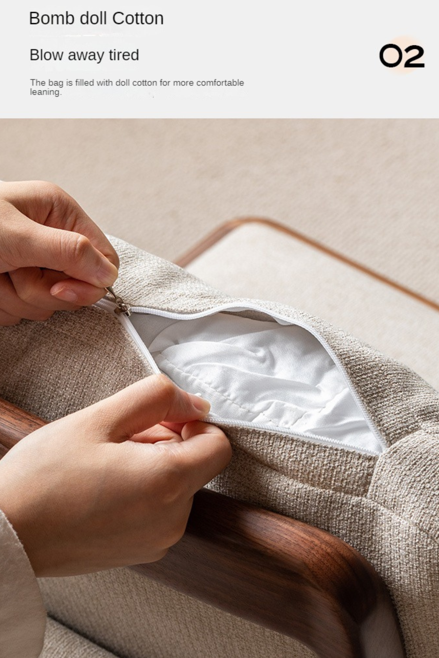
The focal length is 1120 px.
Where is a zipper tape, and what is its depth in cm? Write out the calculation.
Pixel: (282, 320)
Edge pixels: (104, 298), (387, 446)
Span in the image = sqrt((387 - 104)^2 + (446 - 298)^2) = 319 px
Real span ≈ 17.5 cm
Depth = focal length * real span / span in the image = 1120 * 17.5 / 319 = 61.4 cm
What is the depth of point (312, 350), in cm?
61.1
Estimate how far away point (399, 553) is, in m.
0.526
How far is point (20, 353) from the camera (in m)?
0.632
